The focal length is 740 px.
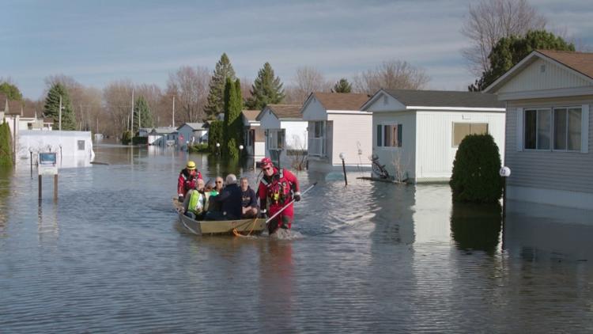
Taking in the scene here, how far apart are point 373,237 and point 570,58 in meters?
9.03

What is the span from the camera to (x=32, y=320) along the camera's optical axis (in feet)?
27.9

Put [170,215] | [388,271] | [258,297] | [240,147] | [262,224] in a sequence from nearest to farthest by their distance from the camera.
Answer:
[258,297]
[388,271]
[262,224]
[170,215]
[240,147]

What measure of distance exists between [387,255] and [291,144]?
131ft

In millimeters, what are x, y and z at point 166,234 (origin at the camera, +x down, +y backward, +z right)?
(1441, -15766, -2773)

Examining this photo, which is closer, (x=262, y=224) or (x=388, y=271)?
(x=388, y=271)

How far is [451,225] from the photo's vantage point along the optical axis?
690 inches

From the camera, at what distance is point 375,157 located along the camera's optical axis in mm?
33125

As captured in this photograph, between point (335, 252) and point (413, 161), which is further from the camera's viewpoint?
point (413, 161)

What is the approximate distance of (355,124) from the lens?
41.4 metres

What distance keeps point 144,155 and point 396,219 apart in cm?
5044

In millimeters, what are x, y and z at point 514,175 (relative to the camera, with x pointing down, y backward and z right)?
(255, -22688, 6684)

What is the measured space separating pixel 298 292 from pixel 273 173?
519 cm

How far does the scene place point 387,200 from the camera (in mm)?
23469

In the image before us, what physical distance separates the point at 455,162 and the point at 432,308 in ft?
47.1

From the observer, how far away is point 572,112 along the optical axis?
2023 cm

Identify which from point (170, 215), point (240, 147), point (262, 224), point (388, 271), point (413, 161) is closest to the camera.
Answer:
point (388, 271)

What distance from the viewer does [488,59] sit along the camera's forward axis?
210 feet

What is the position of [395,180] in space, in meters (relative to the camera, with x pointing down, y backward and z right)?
(0.55, -31.25, 4.19)

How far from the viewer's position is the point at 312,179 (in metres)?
34.6

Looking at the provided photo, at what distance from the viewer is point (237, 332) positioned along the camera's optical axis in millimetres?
8070

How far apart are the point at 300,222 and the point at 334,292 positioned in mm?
7748

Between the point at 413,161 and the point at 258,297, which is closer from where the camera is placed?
the point at 258,297
